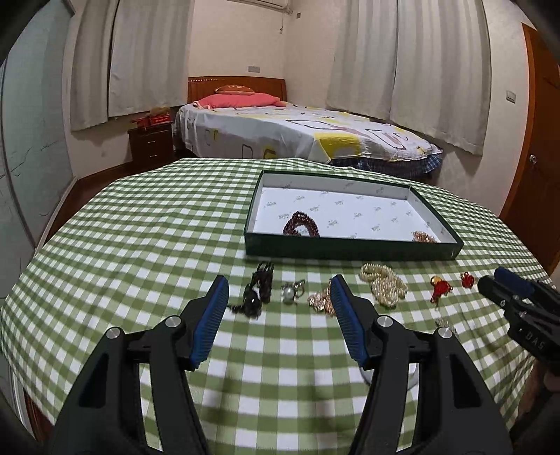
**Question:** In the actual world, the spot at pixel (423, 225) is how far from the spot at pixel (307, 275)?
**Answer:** 27.2 centimetres

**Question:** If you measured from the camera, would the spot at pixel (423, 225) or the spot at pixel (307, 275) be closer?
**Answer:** the spot at pixel (307, 275)

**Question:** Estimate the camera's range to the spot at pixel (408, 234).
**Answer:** 32.1 centimetres

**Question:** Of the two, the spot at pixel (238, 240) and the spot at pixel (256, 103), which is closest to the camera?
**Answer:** the spot at pixel (238, 240)

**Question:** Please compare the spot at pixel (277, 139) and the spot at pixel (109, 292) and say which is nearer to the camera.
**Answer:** the spot at pixel (109, 292)

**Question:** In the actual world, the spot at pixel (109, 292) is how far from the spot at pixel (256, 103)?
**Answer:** 225.1 centimetres

